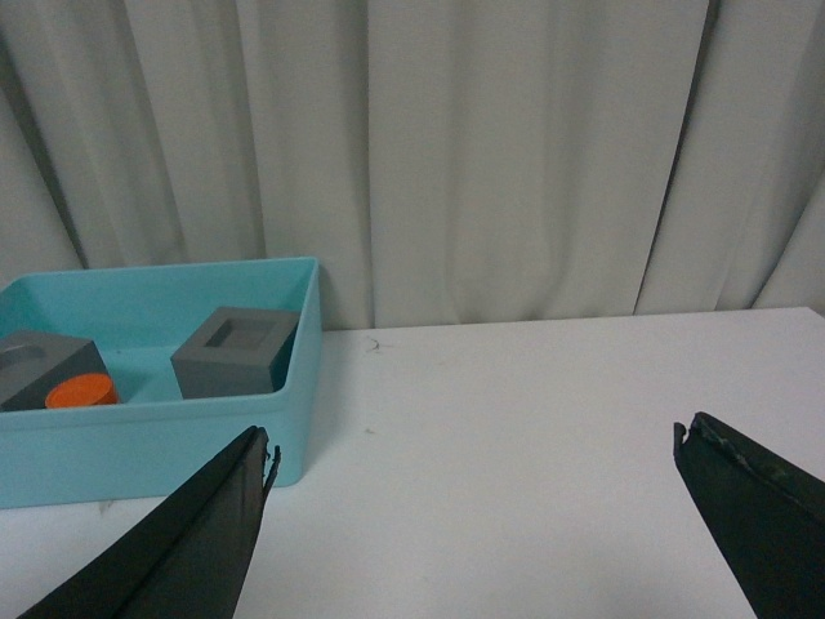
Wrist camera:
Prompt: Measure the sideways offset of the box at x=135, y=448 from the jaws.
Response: 0.214 meters left

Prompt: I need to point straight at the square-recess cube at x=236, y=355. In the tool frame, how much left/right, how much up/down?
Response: 0.160 meters left, 0.179 meters down

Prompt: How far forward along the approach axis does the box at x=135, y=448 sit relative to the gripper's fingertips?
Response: about 0.201 meters

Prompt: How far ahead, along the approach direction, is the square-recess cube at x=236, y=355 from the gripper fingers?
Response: about 0.286 meters

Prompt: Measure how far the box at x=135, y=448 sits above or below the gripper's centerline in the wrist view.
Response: 0.204 meters down

